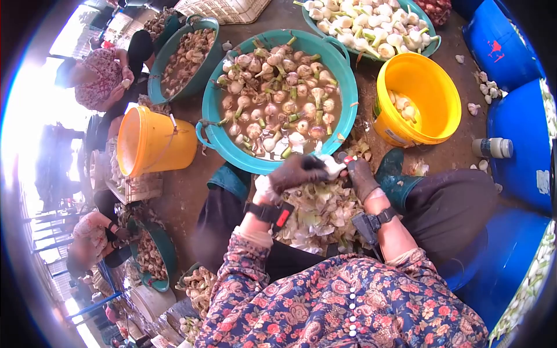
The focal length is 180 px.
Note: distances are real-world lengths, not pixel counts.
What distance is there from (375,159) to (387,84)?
0.303 meters

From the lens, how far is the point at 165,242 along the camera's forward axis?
0.882m

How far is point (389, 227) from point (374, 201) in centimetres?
6.4

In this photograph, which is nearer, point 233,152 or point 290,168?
point 290,168

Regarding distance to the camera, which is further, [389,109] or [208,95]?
[208,95]

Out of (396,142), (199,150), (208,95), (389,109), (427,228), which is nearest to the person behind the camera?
(427,228)

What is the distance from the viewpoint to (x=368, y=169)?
1.198 feet

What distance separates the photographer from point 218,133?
1.980ft

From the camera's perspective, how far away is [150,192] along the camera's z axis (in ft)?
2.676

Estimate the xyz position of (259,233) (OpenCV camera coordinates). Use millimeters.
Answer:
(-62, 108, 338)

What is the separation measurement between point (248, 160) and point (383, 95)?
0.456 meters

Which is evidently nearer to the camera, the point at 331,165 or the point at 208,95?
the point at 331,165

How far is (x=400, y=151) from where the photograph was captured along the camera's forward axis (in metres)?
0.554

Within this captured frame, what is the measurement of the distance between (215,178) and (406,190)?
54.1 cm

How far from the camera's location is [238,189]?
0.538 metres

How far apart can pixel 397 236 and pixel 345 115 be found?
1.228 feet

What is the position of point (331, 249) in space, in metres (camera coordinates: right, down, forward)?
(0.116, 0.204, 0.480)

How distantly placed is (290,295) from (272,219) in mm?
181

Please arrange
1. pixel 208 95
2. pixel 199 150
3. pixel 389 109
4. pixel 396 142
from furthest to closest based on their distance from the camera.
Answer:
1. pixel 199 150
2. pixel 208 95
3. pixel 396 142
4. pixel 389 109

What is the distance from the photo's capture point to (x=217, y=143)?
1.864ft

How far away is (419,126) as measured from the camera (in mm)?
552

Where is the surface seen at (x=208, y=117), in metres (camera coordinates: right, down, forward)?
(-0.313, -0.233, 0.595)

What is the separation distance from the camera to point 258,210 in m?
0.344
